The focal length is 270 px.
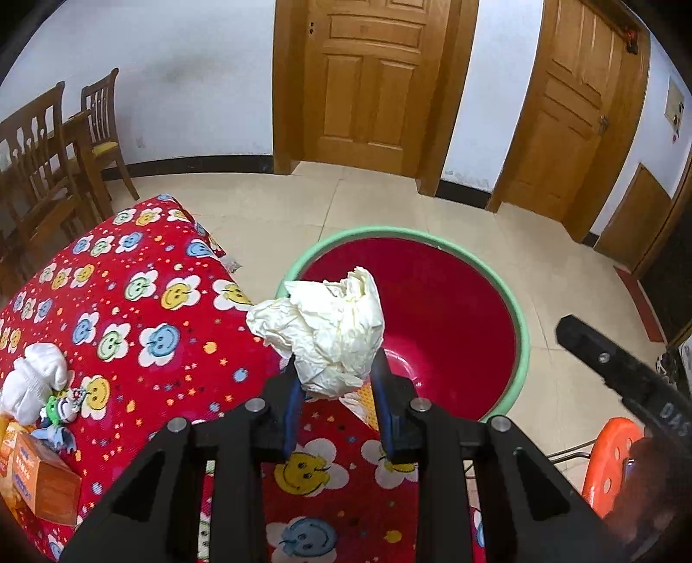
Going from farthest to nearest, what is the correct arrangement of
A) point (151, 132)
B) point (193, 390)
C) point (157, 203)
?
point (151, 132) > point (157, 203) > point (193, 390)

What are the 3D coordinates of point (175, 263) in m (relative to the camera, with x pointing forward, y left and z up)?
(0.207, 0.152, 0.021)

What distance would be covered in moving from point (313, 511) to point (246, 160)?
1.71 meters

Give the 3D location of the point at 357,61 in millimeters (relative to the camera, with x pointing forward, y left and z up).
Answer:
(1093, -81, 1257)

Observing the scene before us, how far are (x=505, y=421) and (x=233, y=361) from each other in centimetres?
14.9

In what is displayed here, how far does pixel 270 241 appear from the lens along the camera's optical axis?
3.575ft

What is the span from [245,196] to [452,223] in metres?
1.12

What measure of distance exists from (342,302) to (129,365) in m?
0.16

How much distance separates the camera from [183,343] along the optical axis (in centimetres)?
15.7

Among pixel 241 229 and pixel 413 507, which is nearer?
pixel 413 507

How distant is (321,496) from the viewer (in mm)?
107

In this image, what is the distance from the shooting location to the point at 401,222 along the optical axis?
125.0 cm

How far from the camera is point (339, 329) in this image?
97mm

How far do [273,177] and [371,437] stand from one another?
157.7 cm

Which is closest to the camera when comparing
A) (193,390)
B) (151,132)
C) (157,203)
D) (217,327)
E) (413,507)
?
(413,507)

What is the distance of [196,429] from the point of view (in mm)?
65

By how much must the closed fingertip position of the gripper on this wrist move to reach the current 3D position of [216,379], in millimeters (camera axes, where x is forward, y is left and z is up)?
(14, 77, -22)

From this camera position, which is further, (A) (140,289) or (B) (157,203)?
(B) (157,203)

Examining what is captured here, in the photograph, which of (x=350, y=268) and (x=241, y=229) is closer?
(x=350, y=268)

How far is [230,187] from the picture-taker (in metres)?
1.38

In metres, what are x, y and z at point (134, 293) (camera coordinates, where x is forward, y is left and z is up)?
(0.181, 0.183, -0.006)

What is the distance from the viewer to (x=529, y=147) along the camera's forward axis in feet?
4.00

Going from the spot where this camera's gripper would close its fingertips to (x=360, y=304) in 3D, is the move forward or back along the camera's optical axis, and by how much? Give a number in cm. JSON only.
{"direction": "back", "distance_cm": 3.0}

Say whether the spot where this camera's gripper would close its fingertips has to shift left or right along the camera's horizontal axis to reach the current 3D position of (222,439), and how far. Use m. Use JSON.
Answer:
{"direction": "left", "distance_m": 0.032}

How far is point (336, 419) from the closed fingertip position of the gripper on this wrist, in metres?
0.04

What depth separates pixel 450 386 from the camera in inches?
13.03

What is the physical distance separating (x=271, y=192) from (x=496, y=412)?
142.1cm
